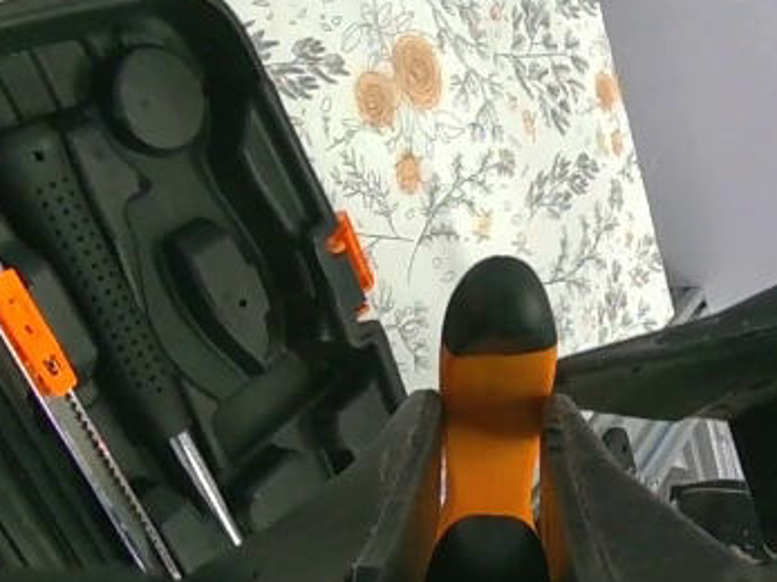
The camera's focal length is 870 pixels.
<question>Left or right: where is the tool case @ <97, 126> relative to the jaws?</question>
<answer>Pretty sure it's left.</answer>
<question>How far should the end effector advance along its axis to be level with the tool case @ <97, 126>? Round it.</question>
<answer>Roughly 14cm.</answer>
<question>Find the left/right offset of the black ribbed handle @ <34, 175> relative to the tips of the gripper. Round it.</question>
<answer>Looks like 13cm left.</answer>
